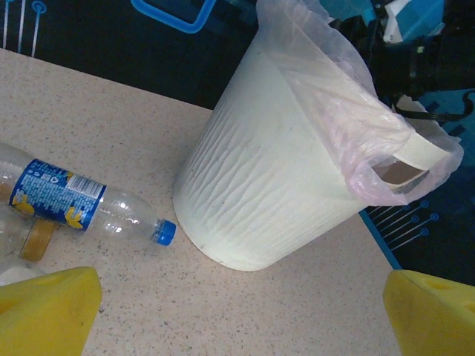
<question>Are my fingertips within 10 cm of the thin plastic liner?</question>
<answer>no</answer>
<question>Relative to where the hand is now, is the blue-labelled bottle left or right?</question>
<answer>left</answer>
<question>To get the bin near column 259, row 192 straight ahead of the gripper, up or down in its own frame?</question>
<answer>down</answer>
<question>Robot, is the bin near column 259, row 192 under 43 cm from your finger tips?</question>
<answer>yes</answer>
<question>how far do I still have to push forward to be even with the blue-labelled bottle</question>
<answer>approx. 18.7 cm</answer>
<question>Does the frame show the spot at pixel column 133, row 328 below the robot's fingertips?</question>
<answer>yes</answer>
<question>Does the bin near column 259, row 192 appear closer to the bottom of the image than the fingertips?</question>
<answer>no</answer>
